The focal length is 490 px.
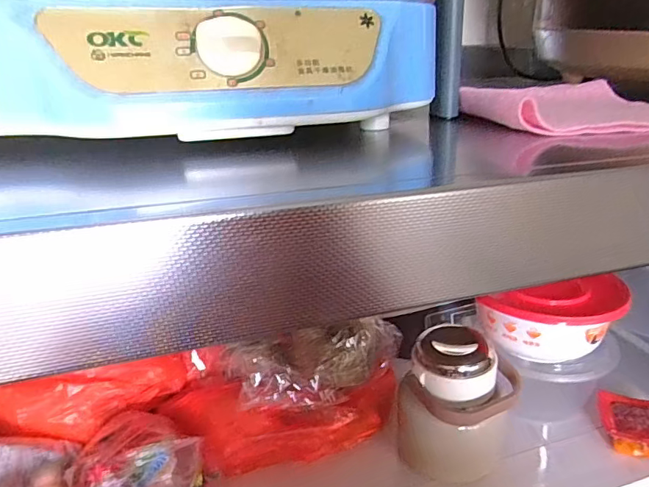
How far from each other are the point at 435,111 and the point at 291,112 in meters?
0.15

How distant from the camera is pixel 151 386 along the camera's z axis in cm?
55.9

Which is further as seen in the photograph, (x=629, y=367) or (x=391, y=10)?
(x=629, y=367)

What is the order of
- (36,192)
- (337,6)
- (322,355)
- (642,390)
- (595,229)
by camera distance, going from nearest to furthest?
1. (337,6)
2. (36,192)
3. (322,355)
4. (642,390)
5. (595,229)

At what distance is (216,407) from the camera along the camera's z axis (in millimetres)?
548

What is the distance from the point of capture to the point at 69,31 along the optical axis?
236 mm

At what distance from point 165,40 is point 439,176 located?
210 millimetres

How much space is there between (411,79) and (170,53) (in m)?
0.14

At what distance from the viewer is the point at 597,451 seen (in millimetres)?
492

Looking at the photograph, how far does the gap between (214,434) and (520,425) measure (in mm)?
338

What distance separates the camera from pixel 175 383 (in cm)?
58.3

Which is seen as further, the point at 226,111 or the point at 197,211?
the point at 197,211

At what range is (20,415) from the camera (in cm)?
51.7

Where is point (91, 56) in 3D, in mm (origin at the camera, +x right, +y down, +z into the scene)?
(-104, -84, 236)

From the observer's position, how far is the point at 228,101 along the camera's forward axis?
9.69 inches

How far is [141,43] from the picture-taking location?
241 mm

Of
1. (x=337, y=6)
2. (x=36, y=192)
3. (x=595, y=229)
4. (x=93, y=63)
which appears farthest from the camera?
(x=595, y=229)

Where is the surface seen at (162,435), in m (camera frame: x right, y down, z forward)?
(-0.156, 0.187, 0.487)

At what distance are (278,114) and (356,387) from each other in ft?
1.13

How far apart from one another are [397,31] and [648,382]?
540 mm

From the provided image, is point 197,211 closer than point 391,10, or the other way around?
point 391,10

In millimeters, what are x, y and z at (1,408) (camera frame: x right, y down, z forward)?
(-318, 165, 517)

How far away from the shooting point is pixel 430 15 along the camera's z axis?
1.001 feet
